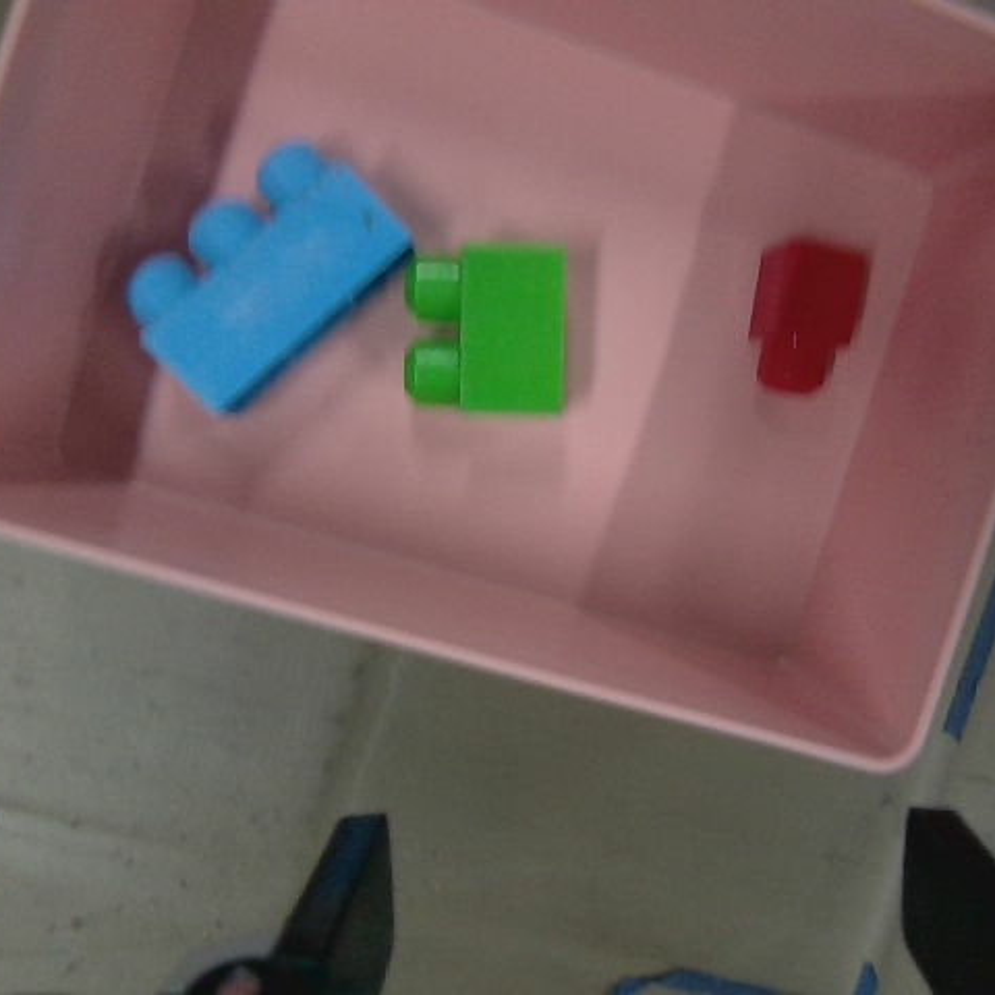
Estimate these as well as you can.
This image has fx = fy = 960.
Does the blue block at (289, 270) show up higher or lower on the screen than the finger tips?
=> Higher
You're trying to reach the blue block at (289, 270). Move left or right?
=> Left
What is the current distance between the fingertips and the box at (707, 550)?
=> 24.9 centimeters
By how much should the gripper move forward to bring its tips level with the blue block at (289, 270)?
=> 19.1 centimeters
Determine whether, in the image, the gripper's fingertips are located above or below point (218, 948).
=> Above
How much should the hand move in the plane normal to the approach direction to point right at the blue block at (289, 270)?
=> Left 11.1 centimeters and up 11.7 centimeters
